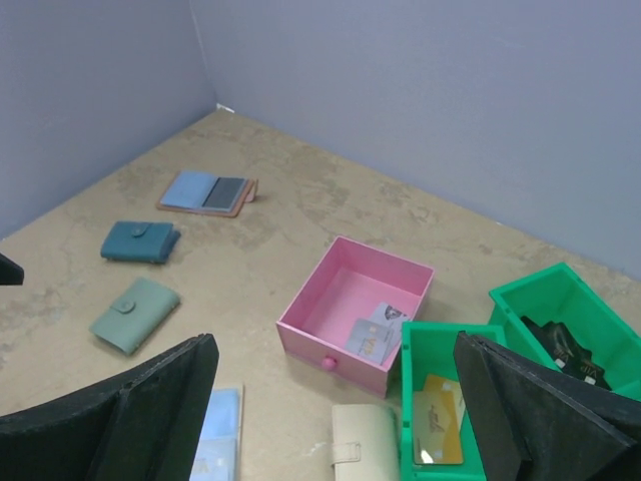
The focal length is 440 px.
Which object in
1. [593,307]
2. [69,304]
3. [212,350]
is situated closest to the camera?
[212,350]

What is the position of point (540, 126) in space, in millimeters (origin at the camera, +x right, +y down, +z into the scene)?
(308, -159, 593)

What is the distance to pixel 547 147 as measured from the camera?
604 millimetres

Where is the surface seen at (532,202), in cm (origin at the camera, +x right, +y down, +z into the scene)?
(33.7, -6.0, 67.3)

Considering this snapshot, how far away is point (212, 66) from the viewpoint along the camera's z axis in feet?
3.279

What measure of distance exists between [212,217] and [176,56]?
0.404 metres

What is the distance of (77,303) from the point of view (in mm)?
682

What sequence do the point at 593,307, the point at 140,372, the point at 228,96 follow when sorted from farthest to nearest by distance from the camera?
the point at 228,96, the point at 593,307, the point at 140,372

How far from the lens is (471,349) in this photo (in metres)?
0.130

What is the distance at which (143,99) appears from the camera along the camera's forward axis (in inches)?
36.55

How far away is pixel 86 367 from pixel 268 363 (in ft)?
0.827

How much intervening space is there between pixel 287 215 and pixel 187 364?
666mm

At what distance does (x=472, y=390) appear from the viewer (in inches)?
5.08

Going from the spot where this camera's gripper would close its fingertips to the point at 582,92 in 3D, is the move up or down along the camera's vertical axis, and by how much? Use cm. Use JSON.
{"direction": "up", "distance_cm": 22.4}

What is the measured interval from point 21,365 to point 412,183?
68.1 centimetres

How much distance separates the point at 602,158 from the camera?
1.846 ft

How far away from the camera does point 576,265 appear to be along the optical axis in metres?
0.660

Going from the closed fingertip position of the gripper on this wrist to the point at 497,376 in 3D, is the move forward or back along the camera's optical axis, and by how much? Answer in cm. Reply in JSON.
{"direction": "back", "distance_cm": 3.8}

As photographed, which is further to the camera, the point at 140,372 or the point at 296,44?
the point at 296,44

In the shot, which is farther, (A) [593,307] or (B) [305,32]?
(B) [305,32]

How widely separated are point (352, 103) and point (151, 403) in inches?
29.91

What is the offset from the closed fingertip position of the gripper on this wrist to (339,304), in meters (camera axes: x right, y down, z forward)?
(0.023, 0.056, 0.491)

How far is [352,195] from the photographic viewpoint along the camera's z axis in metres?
0.805

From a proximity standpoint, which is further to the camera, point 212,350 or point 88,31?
point 88,31

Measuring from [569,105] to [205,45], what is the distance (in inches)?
29.83

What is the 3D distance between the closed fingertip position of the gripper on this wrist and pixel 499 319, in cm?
46.1

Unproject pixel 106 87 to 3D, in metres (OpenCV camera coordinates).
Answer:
(-0.413, -0.295, 0.859)
